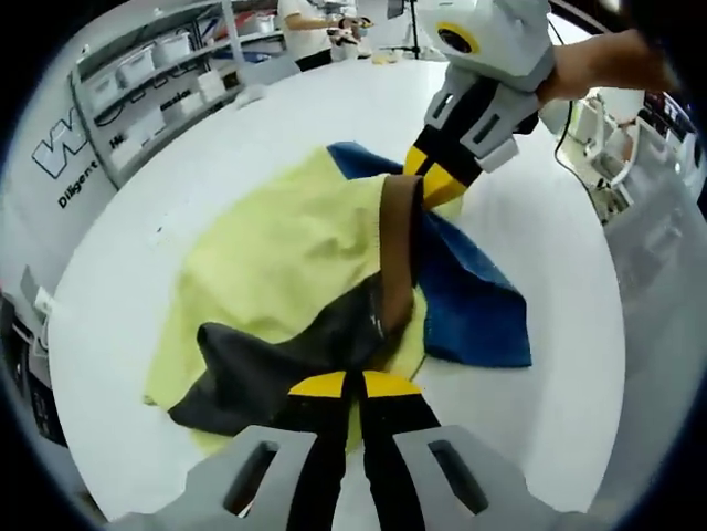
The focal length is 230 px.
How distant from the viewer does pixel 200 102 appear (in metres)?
1.38

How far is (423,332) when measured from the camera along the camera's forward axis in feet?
0.46

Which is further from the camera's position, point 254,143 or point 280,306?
point 254,143

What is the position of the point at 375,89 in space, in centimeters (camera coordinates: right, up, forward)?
(4.8, 49.4, 52.5)

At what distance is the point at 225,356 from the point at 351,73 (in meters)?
1.09

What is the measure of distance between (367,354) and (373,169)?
168 millimetres

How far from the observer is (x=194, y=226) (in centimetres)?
24.0

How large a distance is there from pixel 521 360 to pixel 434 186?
0.14m

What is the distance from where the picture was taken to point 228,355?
0.12 metres

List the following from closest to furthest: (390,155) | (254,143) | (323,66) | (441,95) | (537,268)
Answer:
(441,95) → (537,268) → (390,155) → (254,143) → (323,66)

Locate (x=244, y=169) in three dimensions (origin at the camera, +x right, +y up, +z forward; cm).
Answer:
(-17.0, 14.2, 30.3)

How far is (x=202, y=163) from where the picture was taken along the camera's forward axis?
35.9 cm

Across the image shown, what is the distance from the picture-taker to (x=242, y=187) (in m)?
0.27

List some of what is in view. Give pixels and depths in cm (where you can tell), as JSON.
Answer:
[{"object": "garment", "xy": [381, 260], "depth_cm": 14.5}, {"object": "white table", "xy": [552, 365]}, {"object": "yellow template", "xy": [276, 254], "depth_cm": 16.2}]

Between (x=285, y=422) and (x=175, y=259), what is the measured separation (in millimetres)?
246

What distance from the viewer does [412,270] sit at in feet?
0.48

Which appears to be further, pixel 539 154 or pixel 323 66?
pixel 323 66

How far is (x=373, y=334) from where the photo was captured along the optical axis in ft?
0.42
